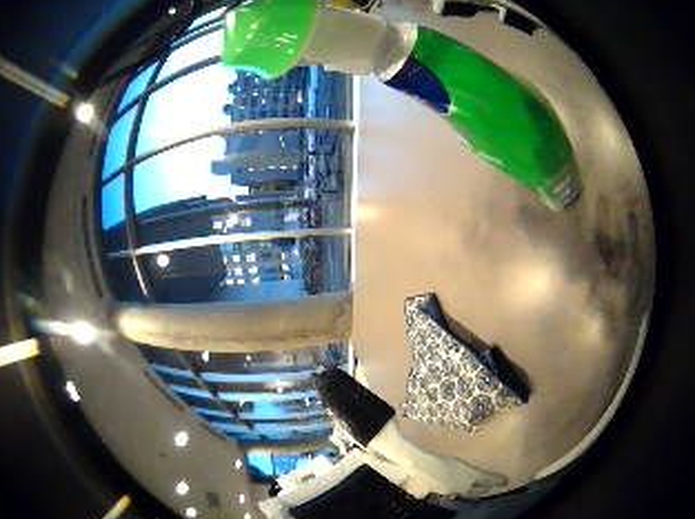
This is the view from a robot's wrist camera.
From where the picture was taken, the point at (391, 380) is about 50.0 centimeters away.
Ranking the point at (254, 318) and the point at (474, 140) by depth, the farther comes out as the point at (254, 318).
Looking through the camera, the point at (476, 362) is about 17.6 centimeters away.
